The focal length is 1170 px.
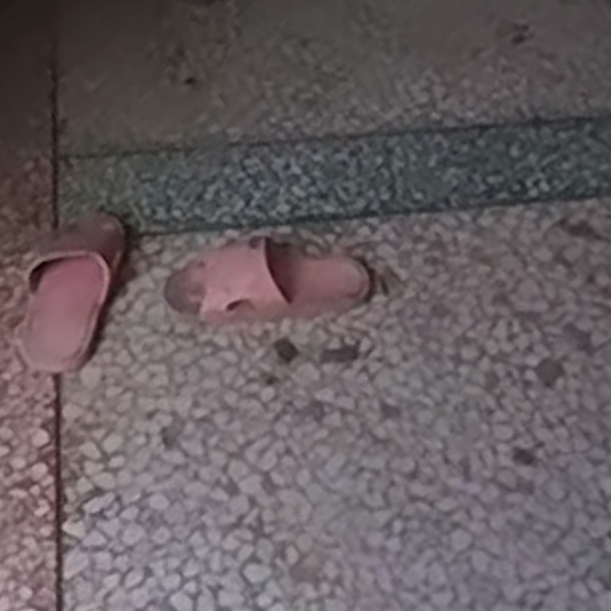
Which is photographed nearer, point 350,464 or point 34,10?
point 350,464

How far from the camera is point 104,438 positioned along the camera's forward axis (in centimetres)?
110.0

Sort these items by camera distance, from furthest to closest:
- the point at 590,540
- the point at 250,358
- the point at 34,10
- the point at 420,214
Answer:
1. the point at 34,10
2. the point at 420,214
3. the point at 250,358
4. the point at 590,540

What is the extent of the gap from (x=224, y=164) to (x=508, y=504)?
532mm

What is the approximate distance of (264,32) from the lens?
5.076 ft

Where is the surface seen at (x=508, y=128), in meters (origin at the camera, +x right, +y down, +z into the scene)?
(0.248, -0.216, 1.430)

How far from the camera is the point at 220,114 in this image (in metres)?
1.44

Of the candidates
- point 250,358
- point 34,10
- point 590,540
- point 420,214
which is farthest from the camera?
point 34,10

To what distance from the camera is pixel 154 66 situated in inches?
58.70

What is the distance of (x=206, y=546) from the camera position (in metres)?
1.02

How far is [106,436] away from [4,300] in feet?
0.69

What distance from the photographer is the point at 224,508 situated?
1.05 metres

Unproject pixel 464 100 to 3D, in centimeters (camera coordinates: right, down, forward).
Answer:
(20.0, -25.8, 147.0)

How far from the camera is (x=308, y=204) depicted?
4.373 feet

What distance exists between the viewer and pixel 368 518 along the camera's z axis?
3.439 ft

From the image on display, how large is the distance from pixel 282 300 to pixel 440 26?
556 millimetres

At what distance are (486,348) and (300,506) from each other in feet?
0.87

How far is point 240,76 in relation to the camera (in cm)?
148.5

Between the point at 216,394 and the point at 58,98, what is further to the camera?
the point at 58,98

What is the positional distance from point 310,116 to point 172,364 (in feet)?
1.39

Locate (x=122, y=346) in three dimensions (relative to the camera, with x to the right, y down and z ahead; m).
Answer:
(-0.183, 0.041, 1.175)

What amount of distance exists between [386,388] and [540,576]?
23.1cm

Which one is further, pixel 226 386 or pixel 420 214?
pixel 420 214
